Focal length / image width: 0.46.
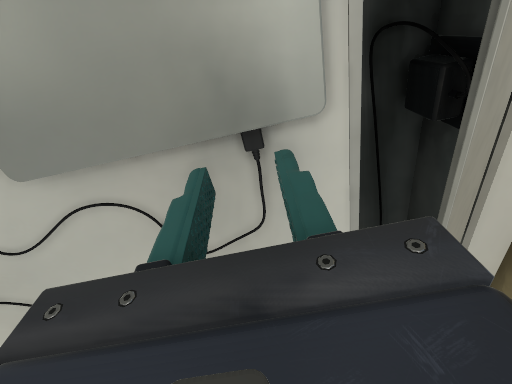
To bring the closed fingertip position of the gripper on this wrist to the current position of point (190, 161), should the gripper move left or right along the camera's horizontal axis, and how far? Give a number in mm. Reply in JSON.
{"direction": "left", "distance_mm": 47}

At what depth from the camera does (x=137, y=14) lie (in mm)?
137

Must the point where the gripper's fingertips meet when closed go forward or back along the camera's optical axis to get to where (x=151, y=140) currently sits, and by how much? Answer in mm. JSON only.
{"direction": "forward", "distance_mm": 24}

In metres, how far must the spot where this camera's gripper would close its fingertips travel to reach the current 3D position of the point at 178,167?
0.082

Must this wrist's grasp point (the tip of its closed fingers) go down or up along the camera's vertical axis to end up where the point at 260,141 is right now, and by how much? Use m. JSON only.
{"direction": "up", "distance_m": 0.027}

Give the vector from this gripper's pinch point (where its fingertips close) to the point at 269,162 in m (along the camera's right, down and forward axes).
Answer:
(0.019, -0.014, 0.059)

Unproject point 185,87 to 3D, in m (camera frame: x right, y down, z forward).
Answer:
(-0.045, -0.067, 0.158)

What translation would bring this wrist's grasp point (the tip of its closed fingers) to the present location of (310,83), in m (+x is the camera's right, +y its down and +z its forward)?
(0.043, -0.059, 0.008)

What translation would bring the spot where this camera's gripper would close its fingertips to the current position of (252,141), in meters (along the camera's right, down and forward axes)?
(0.005, -0.027, 0.036)

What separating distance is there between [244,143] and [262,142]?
1.4 centimetres

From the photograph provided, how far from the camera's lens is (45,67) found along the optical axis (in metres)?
0.149

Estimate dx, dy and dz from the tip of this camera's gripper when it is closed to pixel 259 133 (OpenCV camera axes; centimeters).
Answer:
(1.0, -3.2, 3.3)

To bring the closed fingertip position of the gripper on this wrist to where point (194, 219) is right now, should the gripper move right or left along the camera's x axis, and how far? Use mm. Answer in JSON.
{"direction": "left", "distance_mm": 20}

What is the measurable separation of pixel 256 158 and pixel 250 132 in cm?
2.2

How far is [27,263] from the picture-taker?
0.865 ft

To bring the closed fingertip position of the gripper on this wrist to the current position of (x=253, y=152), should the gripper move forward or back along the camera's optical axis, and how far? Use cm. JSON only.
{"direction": "forward", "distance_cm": 4.3}

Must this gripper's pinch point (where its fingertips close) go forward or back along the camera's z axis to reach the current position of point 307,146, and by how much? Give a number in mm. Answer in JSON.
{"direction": "forward", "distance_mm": 53}

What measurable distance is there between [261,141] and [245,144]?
1.2cm

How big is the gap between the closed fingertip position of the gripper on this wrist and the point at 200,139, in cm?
4.9

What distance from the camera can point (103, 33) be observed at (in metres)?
0.141
